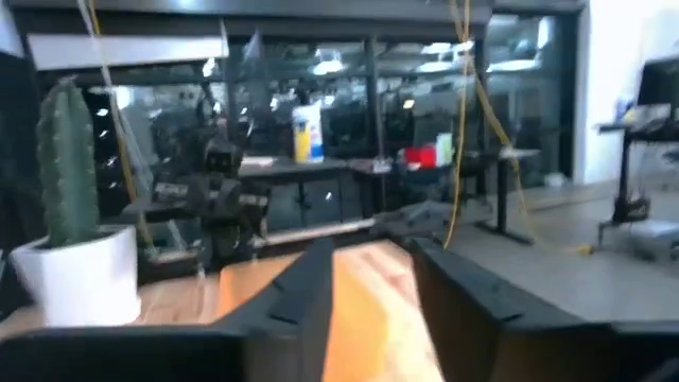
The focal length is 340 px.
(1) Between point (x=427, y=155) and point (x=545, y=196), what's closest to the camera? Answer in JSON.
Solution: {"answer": "point (x=427, y=155)"}
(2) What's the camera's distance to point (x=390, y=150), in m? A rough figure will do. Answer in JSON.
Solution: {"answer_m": 3.6}
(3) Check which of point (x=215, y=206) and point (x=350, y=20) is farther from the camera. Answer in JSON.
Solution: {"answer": "point (x=350, y=20)"}
